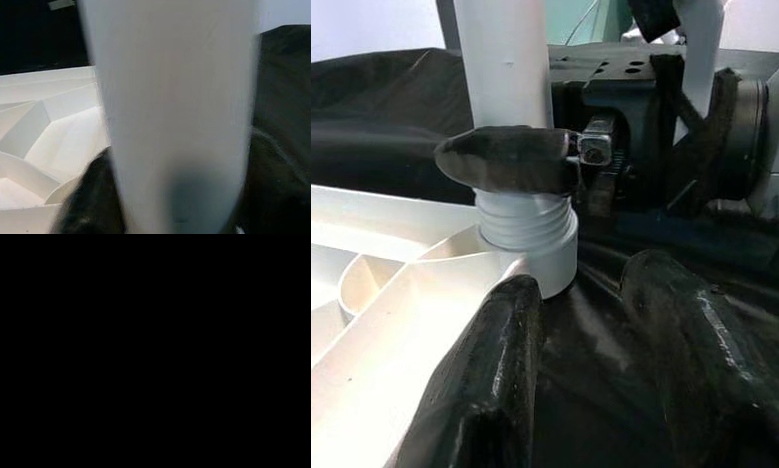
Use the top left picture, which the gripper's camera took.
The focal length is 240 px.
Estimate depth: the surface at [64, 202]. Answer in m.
0.066
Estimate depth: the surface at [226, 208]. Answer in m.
0.061
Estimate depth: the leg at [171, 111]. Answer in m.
0.052
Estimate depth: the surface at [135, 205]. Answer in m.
0.061
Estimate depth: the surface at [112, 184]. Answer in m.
0.064
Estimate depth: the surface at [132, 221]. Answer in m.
0.063
